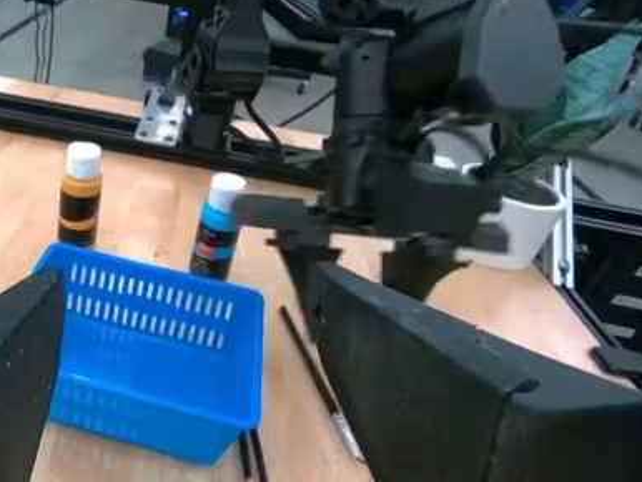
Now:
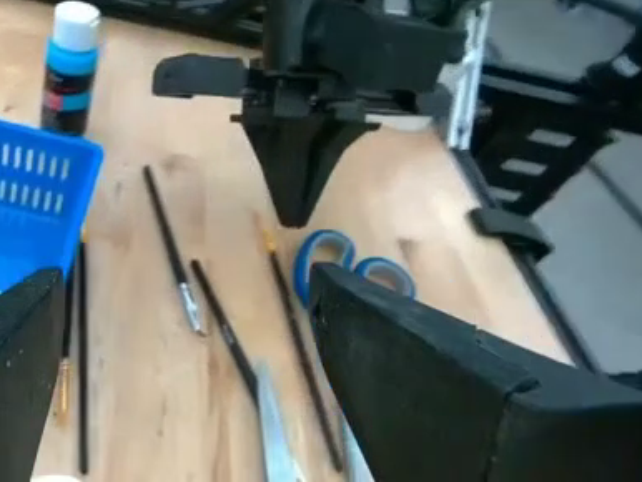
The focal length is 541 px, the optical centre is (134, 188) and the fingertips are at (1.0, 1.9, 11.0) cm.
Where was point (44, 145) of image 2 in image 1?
[212, 291]
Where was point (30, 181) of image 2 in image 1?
[197, 321]
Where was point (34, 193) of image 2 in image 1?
[199, 331]
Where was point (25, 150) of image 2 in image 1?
[195, 295]
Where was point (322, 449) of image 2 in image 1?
out of view
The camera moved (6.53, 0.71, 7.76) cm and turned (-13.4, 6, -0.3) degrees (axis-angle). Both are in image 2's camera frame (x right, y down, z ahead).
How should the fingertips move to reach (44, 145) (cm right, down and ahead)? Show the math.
In image 1: (212, 291)
Lens distortion: small
Corrected for the turn = (212, 291) rotated by (13.4, -6, 0.3) degrees = (154, 163)
Parallax in x = 154 - 44 = 110 px
Pixels from centre = 154 - 134 = 20 px
Depth = (focal length · move right - pixels from centre · move ahead) / parallax = (541 · 6.53 - 20 · 7.76) / 110 = (3532.73 - 155.2) / 110 = 3377.53 / 110 = 30.7 cm
Right of the camera = (x - centre x) · depth / focal length = (44 - 134) · 30.7 / 541 = -5.1 cm
Down from the camera = (y - centre y) · depth / focal length = (145 - 188) · 30.7 / 541 = -2.4 cm
From the fingertips = (right, down, depth) - fingertips = (-5.1, -2.4, 30.7) - (1.0, 1.9, 11.0) = (-6.1, -4.3, 19.7) cm
Between the fingers? no
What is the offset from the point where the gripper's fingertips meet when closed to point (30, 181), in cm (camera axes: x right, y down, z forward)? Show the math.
In image 1: (197, 321)
Lens distortion: small
Corrected for the turn = (197, 321) rotated by (13.4, -6, 0.3) degrees = (138, 192)
Parallax in x = 138 - 30 = 108 px
Pixels from centre = 138 - 134 = 4 px
Depth = (focal length · move right - pixels from centre · move ahead) / parallax = (541 · 6.53 - 4 · 7.76) / 108 = (3532.73 - 31.04) / 108 = 3501.69 / 108 = 32.4 cm
Right of the camera = (x - centre x) · depth / focal length = (30 - 134) · 32.4 / 541 = -6.2 cm
Down from the camera = (y - centre y) · depth / focal length = (181 - 188) · 32.4 / 541 = -0.4 cm
From the fingertips = (right, down, depth) - fingertips = (-6.2, -0.4, 32.4) - (1.0, 1.9, 11.0) = (-7.2, -2.3, 21.4) cm
Between the fingers? no
